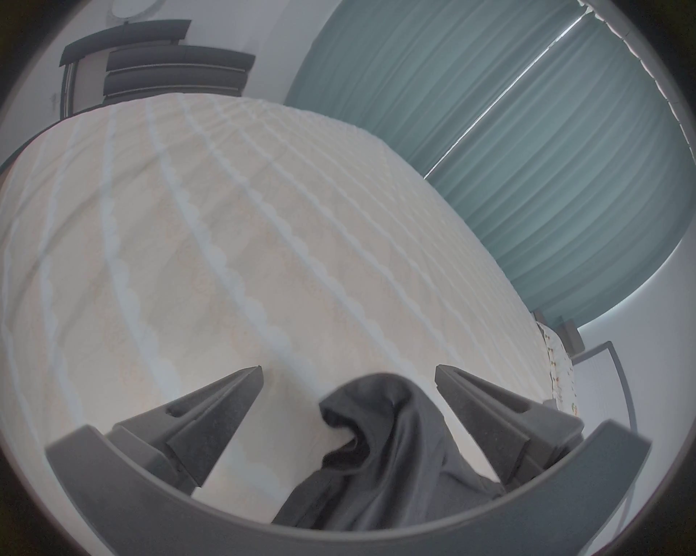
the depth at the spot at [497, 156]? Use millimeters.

853

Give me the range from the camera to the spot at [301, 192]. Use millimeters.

237

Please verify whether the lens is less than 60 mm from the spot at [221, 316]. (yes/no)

no

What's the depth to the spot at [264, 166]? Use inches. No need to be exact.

9

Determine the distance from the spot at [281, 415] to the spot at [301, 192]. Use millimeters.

246

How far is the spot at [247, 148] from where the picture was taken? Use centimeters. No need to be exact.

23

